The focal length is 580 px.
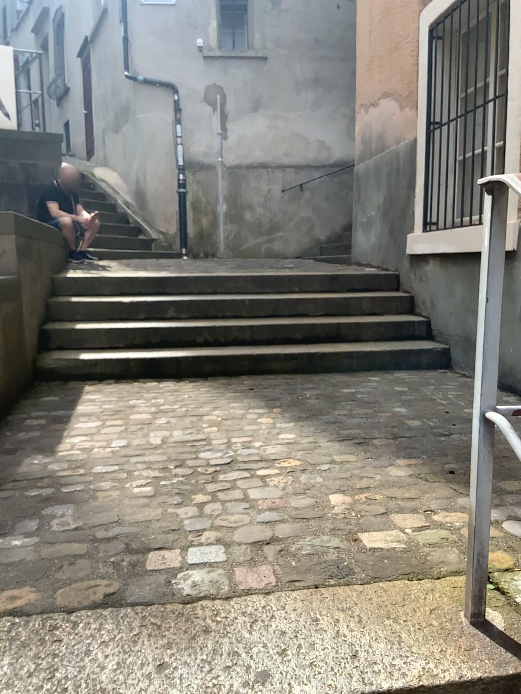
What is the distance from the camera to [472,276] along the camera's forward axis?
3568 millimetres

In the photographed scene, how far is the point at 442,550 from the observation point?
1505 mm

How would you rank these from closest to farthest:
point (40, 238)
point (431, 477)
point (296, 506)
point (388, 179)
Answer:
point (296, 506) → point (431, 477) → point (40, 238) → point (388, 179)

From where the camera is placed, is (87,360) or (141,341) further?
(141,341)

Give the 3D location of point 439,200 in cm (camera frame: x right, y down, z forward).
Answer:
(131, -101, 423)

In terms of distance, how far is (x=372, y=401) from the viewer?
121 inches

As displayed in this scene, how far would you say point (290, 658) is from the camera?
3.63ft

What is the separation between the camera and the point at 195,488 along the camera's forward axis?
6.33 ft

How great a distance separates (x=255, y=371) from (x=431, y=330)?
1.40m

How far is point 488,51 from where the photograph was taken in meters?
3.65

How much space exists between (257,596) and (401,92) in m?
4.24

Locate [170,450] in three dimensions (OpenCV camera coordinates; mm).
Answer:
(-352, 440, 2320)

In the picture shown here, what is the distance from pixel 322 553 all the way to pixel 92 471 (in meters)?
0.96

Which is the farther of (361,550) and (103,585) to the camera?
(361,550)

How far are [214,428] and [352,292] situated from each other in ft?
7.99

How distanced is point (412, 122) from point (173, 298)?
2305 mm

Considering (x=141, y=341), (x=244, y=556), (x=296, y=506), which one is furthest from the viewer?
(x=141, y=341)

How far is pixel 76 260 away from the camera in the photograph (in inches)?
192

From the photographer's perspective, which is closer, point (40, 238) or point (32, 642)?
point (32, 642)

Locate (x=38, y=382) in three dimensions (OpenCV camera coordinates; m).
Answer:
(-1.31, 0.25, 3.44)

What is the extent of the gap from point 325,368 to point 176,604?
2.62m

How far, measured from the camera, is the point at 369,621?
1207 millimetres

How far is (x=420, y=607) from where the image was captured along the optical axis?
126cm
